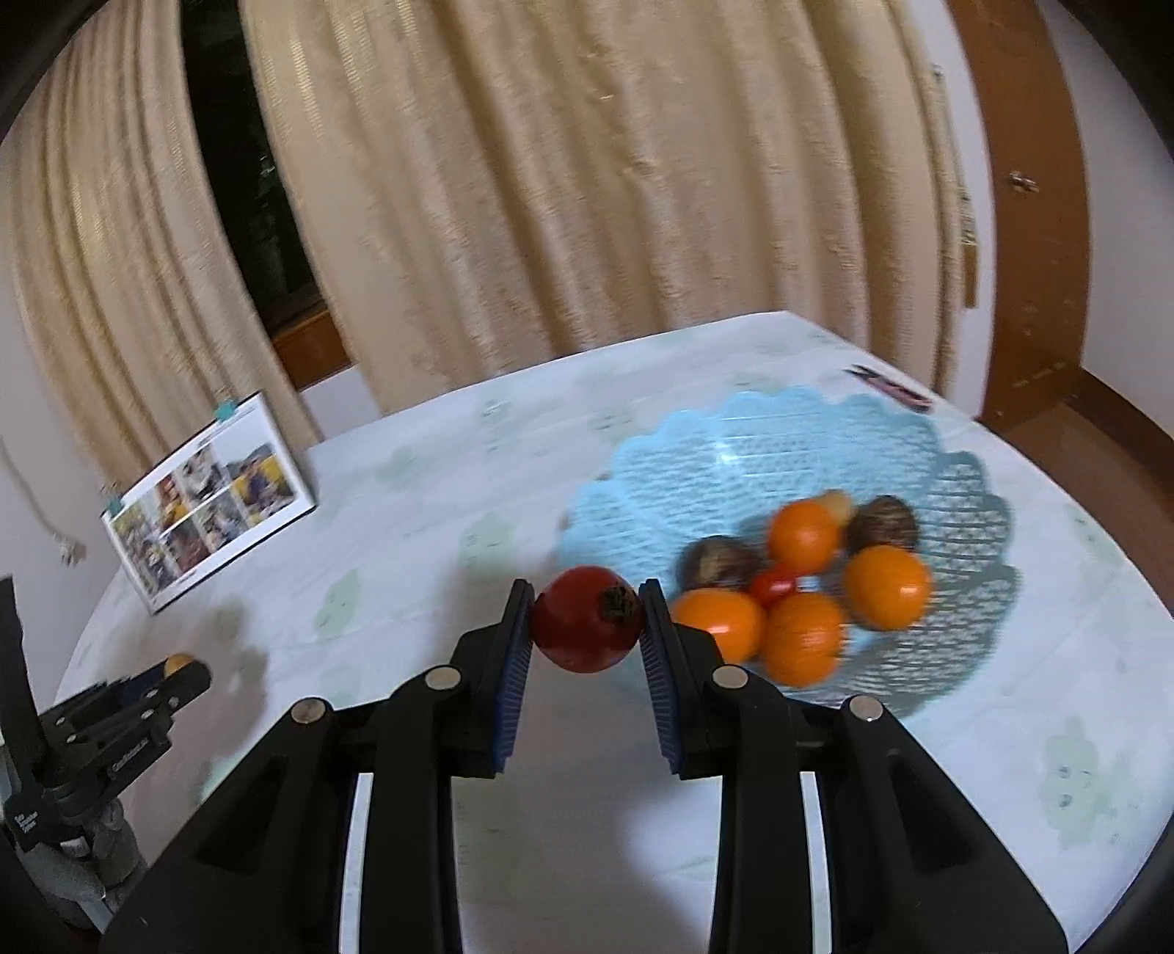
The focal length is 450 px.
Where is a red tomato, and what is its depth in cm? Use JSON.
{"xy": [587, 617], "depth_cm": 10.4}
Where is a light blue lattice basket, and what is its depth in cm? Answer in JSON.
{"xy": [733, 434], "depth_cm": 26.9}
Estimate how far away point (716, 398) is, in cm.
38.2
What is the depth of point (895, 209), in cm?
56.2
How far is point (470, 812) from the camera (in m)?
0.16
